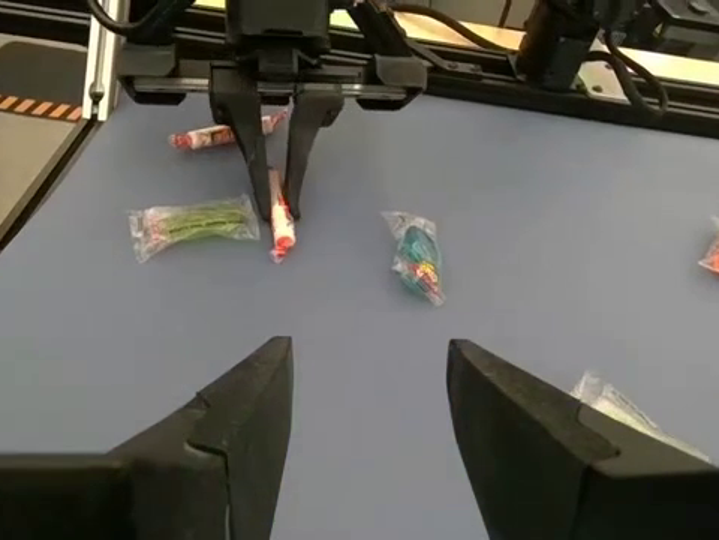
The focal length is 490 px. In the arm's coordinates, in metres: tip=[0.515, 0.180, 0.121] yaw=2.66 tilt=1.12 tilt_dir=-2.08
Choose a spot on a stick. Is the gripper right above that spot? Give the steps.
Stick: pixel (282, 225)
Spot straight below the gripper: (340, 522)
Gap right in the image ≈ -0.035 m
Gap up in the image ≈ 0.157 m
Image right, in the arm's axes = (cos(yaw), sin(yaw)) = (cos(2.66), sin(2.66)) = (-0.886, 0.463)
Image up, in the arm's axes = (-sin(yaw), cos(yaw)) = (-0.463, -0.886)
Move = gap right × image right + gap up × image up = -0.035 × (-0.886, 0.463) + 0.157 × (-0.463, -0.886) = (-0.042, -0.155) m
New position = tip + move = (0.515, 0.180) + (-0.042, -0.155) = (0.473, 0.025) m
Distance to move = √((-0.042)² + (-0.155)²) = 0.161 m
Lined up (within 0.02 m)? 0.161 ≥ 0.02, so no
